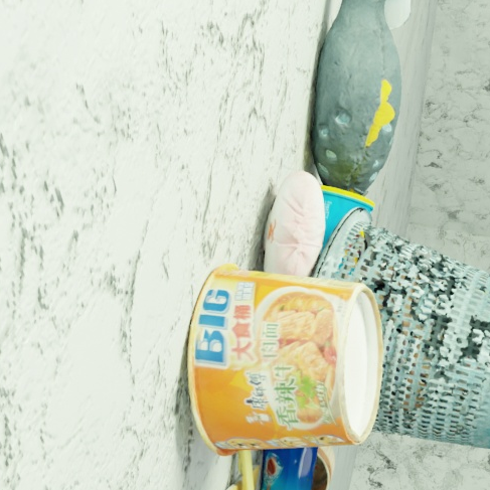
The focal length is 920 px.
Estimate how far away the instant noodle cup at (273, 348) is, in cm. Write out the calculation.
Opposite edges: (186, 359), (383, 359)
Actual size ≈ 14.9 cm
Size in the image = 383 - 186 = 197 px
Depth = focal length × actual size / size in the image = 920 × 14.9 / 197 = 69.6 cm
